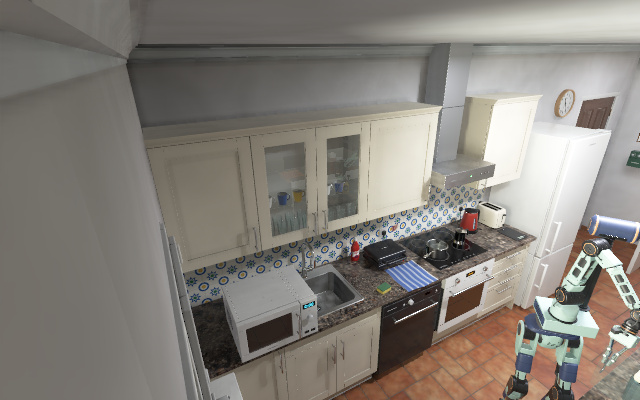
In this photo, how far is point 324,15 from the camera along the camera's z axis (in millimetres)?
661

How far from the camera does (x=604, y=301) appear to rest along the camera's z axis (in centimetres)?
356.5

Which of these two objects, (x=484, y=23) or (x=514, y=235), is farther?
(x=514, y=235)

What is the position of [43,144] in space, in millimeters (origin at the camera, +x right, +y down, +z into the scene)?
(-104, -21, 121)

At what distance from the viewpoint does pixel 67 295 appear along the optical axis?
110 mm

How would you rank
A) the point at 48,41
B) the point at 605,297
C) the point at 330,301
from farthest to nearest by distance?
the point at 605,297 → the point at 330,301 → the point at 48,41

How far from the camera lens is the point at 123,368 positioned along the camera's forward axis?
0.163m

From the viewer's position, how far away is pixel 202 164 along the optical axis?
5.505 feet

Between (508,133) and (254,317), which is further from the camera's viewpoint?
(508,133)

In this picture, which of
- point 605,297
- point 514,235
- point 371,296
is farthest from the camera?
point 605,297

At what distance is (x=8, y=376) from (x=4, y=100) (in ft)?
0.255

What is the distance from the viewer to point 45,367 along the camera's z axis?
0.083 metres

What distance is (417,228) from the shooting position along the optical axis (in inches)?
125.15

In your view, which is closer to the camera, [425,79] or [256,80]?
[256,80]

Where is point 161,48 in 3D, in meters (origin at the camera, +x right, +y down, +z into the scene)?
(-0.808, -0.773, 1.651)

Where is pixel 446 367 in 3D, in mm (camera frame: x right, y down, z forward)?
(1115, 1476, 2852)

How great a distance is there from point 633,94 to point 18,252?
19.589 ft

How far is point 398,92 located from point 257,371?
220.6 cm

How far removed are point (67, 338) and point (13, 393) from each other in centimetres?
3.8

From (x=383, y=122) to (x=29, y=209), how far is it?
2.148m

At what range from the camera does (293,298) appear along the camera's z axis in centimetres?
194.4

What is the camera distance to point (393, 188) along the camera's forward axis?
2384mm

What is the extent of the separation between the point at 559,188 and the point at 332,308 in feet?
7.539
